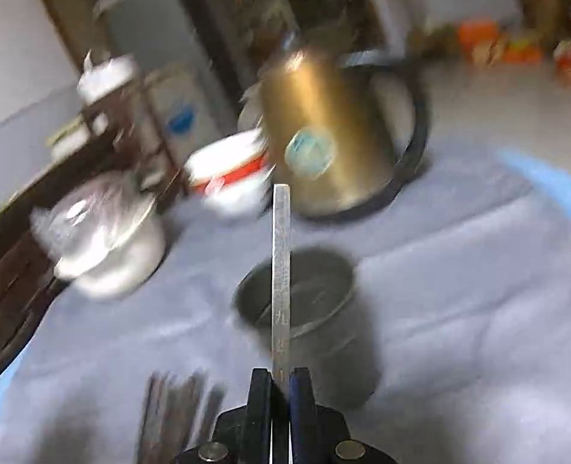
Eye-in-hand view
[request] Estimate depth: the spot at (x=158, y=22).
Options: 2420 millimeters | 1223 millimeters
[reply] 2420 millimeters
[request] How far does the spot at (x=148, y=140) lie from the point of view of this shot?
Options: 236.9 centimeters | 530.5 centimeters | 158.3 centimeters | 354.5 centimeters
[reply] 158.3 centimeters
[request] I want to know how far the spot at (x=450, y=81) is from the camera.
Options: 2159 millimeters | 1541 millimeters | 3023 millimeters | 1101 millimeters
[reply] 3023 millimeters
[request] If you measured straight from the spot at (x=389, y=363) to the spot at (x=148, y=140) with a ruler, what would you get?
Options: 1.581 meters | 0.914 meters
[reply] 1.581 meters
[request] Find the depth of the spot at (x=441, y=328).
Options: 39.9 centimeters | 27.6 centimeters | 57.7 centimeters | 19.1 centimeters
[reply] 27.6 centimeters
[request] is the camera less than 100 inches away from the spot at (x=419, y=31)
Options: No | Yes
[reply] No
